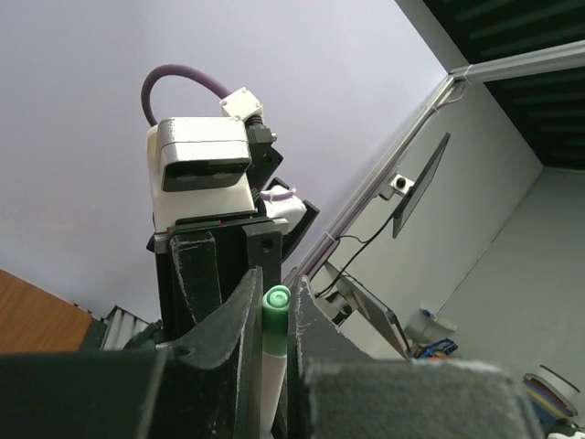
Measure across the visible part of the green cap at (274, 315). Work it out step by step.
Physical span ≈ 2.7 cm
Opposite edges: (272, 354), (277, 285)
Span in the image = √((277 − 272)² + (354 − 285)²) = 69 px
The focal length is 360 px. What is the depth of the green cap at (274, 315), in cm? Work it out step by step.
Depth = focal length × physical span ÷ span in the image = 360 × 2.7 ÷ 69 = 14.1 cm
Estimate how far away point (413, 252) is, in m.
2.769
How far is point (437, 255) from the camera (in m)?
2.842
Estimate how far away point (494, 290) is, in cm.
274.2
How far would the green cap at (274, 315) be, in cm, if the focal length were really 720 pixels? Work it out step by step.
Depth = focal length × physical span ÷ span in the image = 720 × 2.7 ÷ 69 = 28.2 cm
